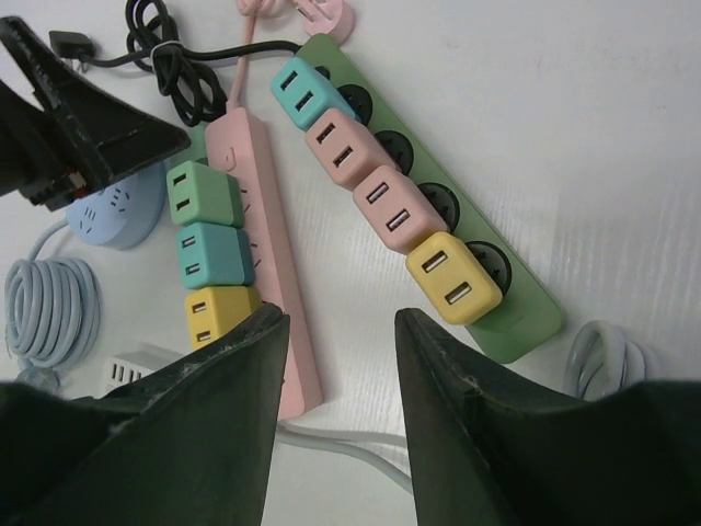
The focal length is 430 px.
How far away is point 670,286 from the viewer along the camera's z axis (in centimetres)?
21.8

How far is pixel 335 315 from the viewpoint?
0.30m

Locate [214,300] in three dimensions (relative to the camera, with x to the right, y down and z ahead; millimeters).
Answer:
(-81, 25, 260)

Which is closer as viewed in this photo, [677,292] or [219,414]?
[219,414]

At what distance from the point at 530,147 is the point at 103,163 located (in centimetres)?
26.0

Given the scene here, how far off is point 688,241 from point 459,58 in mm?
170

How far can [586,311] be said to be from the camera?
234 millimetres

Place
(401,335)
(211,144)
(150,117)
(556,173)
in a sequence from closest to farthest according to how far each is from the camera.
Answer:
(401,335), (556,173), (150,117), (211,144)

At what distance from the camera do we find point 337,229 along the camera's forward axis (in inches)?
12.09

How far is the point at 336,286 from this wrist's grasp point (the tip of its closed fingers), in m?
0.15

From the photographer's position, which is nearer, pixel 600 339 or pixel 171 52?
pixel 600 339

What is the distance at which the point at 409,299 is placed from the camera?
279 millimetres

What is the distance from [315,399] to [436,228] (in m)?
0.15

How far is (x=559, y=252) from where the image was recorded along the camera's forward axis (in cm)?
24.2

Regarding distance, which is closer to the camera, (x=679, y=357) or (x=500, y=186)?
(x=679, y=357)

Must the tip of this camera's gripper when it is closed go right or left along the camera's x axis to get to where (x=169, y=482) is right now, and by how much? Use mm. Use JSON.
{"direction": "left", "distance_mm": 22}

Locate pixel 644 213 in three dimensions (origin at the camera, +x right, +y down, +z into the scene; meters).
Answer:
(0.157, -0.025, 0.225)

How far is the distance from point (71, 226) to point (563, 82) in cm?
42.2

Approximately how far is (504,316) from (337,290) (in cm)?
11.9

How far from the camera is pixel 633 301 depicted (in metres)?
0.22

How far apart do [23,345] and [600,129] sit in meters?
0.49

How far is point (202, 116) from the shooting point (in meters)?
0.35

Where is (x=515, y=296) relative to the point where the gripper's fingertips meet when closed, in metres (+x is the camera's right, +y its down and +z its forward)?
(0.090, 0.000, 0.074)

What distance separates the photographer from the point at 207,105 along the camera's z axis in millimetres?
351

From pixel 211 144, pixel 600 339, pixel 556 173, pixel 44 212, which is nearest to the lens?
pixel 600 339

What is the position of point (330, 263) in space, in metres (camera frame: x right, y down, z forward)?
(-0.012, 0.003, 0.307)

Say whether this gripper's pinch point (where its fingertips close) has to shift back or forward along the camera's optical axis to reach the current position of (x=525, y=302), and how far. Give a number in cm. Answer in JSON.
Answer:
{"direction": "forward", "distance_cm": 7.2}
